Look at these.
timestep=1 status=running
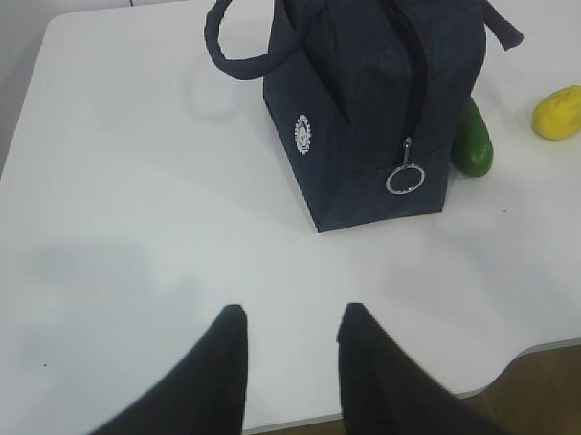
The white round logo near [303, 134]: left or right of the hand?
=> right
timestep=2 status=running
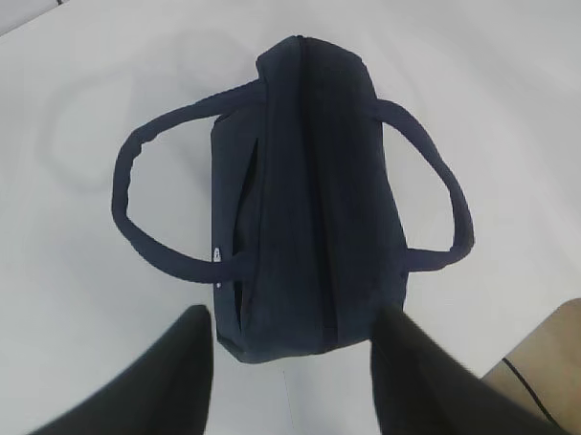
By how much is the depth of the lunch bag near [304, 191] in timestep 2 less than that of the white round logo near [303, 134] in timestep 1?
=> 109mm
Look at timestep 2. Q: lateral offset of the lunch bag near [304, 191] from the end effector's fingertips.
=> right 10mm
